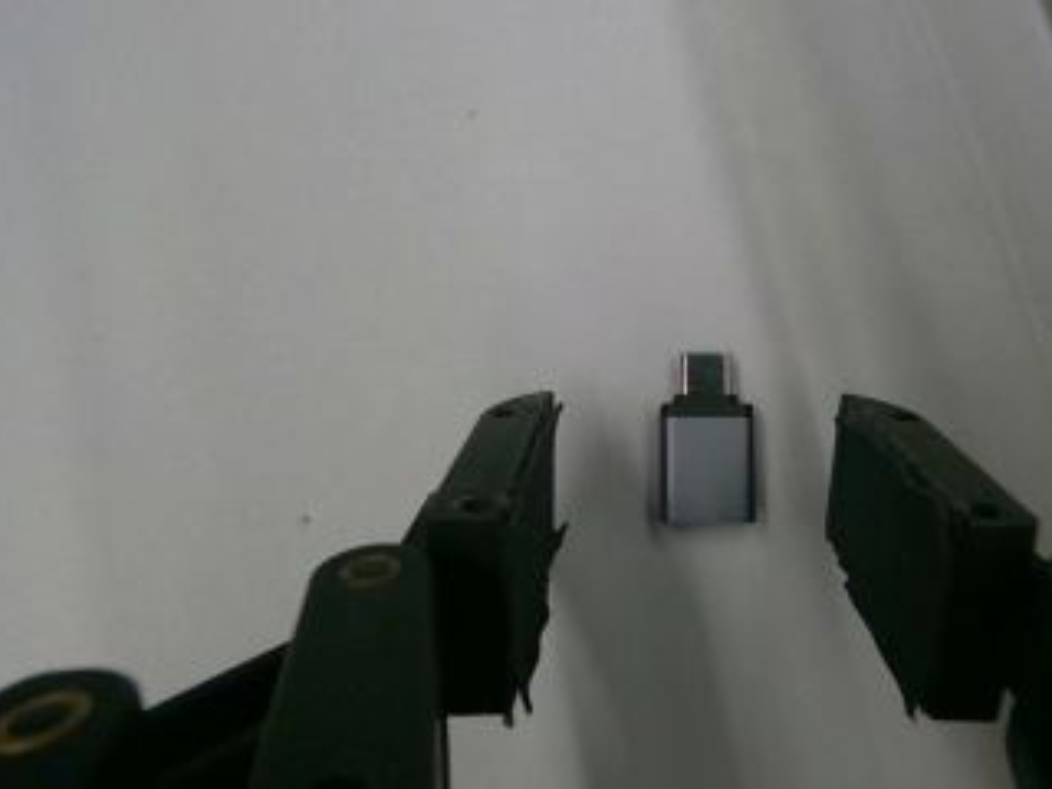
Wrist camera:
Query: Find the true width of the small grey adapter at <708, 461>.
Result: about 1.4 centimetres
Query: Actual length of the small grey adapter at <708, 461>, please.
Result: about 2.7 centimetres
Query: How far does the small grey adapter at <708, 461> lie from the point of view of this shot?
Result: about 11.1 centimetres
